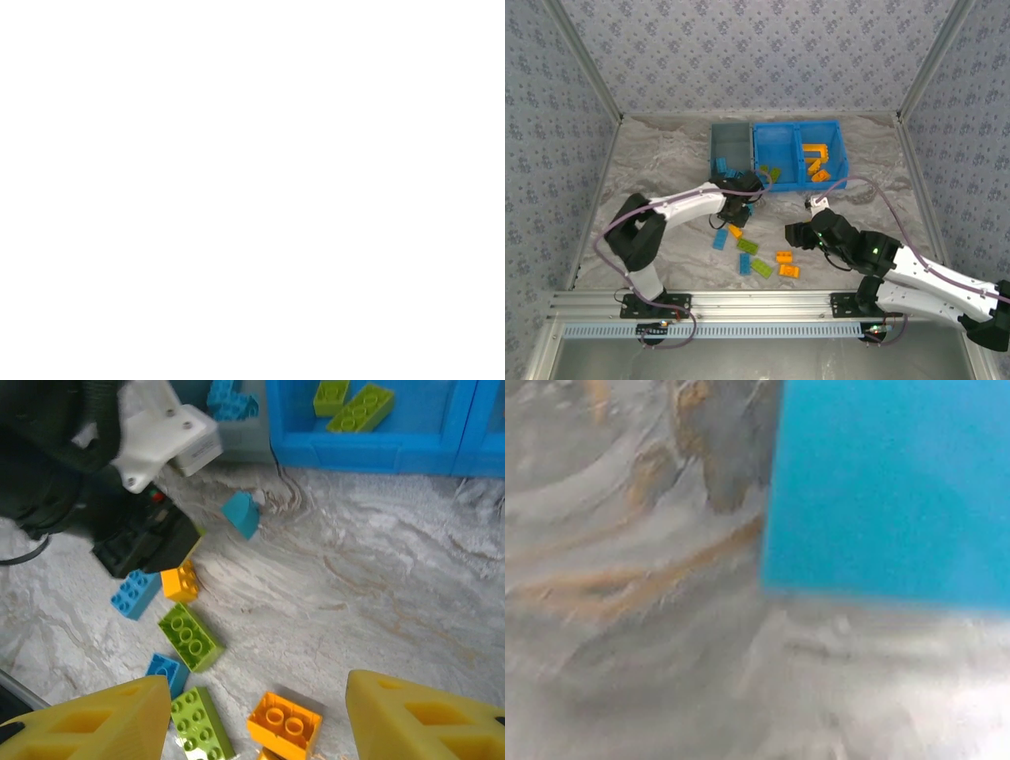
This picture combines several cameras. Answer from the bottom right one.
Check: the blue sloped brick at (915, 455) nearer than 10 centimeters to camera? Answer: yes
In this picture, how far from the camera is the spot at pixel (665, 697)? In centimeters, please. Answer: ~11.8 centimeters
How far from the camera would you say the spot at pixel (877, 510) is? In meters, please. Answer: ~0.083 meters
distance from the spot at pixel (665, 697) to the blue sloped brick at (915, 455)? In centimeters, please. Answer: ~5.6 centimeters
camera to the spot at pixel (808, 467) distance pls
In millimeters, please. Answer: ~82 millimeters
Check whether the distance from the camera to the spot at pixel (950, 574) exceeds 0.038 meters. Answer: yes
